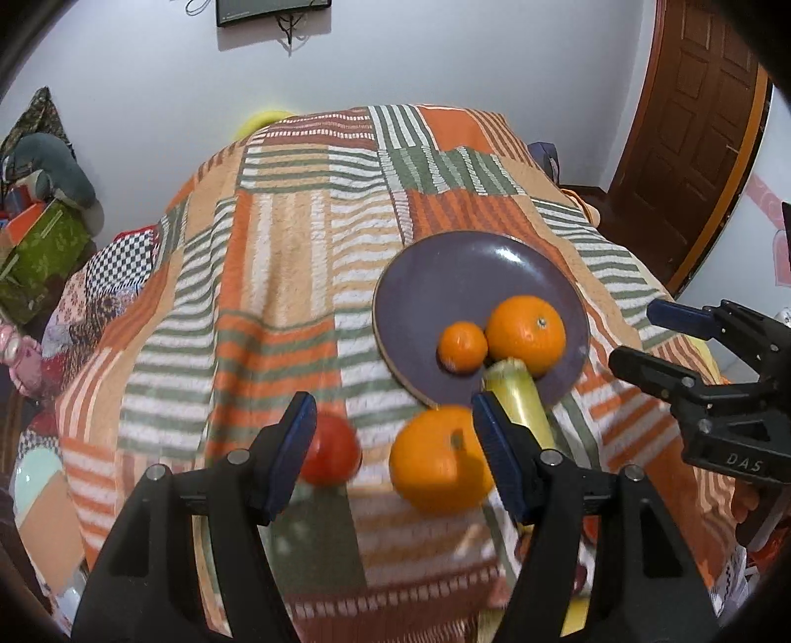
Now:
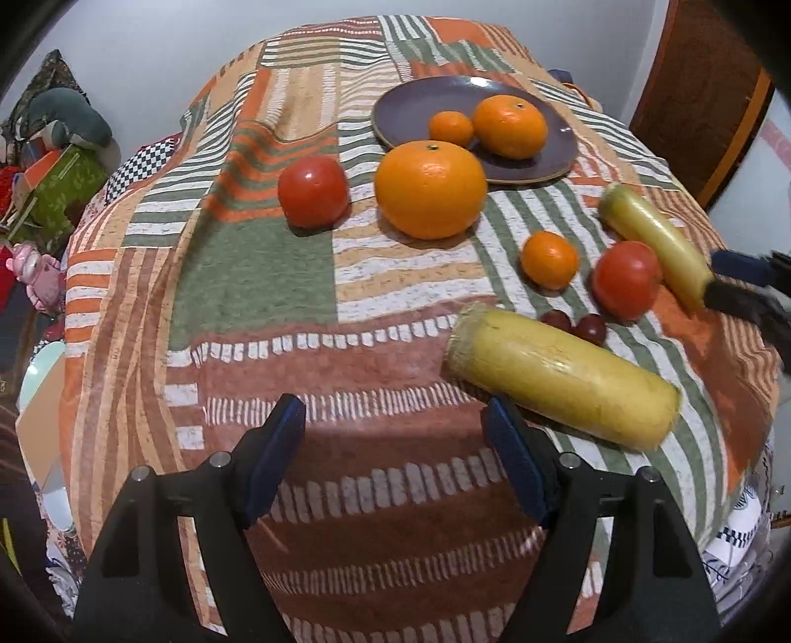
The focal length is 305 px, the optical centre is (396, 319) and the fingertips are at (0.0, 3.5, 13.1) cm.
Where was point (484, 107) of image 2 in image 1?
[500, 316]
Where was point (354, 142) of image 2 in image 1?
[355, 355]
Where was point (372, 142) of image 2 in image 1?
[375, 359]
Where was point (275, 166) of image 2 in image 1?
[269, 374]
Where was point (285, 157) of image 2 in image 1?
[279, 358]
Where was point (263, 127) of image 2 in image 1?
[251, 322]
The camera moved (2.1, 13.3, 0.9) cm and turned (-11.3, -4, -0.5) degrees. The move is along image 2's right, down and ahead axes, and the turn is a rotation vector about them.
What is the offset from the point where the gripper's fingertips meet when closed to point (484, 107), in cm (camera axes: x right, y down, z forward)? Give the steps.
Same point in image 1: (500, 316)
Lens distortion: too large to triangulate
Depth by eye ~ 19.3 cm
Right of the camera ~ 7.0 cm
Down from the camera ~ -17.0 cm
Offset = (right, down, depth) - fingertips = (7.0, -17.0, 19.3) - (0.0, 3.5, 13.1) = (7.0, -20.5, 6.2) cm
Between the fingers? no
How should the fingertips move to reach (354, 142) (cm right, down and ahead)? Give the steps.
Same point in image 1: (355, 355)
Lens distortion: too large to triangulate
Depth by eye ~ 23.0 cm
Right of the camera ~ -3.6 cm
Down from the camera ~ -15.3 cm
Offset = (right, down, depth) - fingertips = (-3.6, -15.3, 23.0) - (0.0, 3.5, 13.1) = (-3.6, -18.8, 9.9) cm
Between the fingers? no
